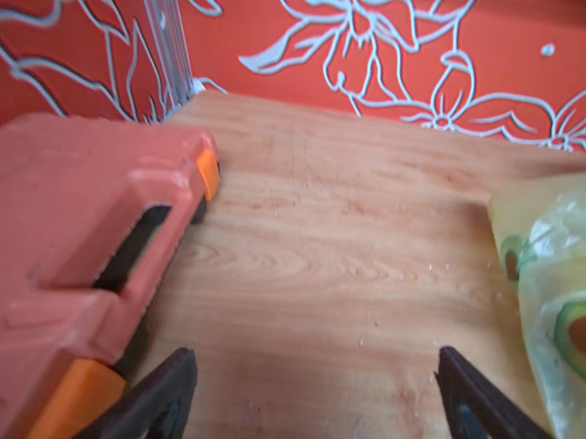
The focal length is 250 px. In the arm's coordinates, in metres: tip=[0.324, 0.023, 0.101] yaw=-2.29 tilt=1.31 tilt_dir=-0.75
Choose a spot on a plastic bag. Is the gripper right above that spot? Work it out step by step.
Plastic bag: pixel (583, 229)
Spot straight below the gripper: (303, 418)
Offset right in the image ~ 0.189 m
Offset up in the image ~ 0.089 m
Image right, in the arm's axes = (cos(yaw), sin(yaw)) = (cos(-2.29), sin(-2.29)) = (-0.659, -0.752)
Image up, in the arm's axes = (-sin(yaw), cos(yaw)) = (0.752, -0.659)
Move = offset right * image right + offset up * image up = 0.189 * (-0.659, -0.752) + 0.089 * (0.752, -0.659) = (-0.058, -0.201) m
Goal = tip + move = (0.324, 0.023) + (-0.058, -0.201) = (0.266, -0.178) m
Distance to move = sqrt((-0.058)**2 + (-0.201)**2) = 0.209 m
Lined up (within 0.02 m)? 0.209 >= 0.02, so no
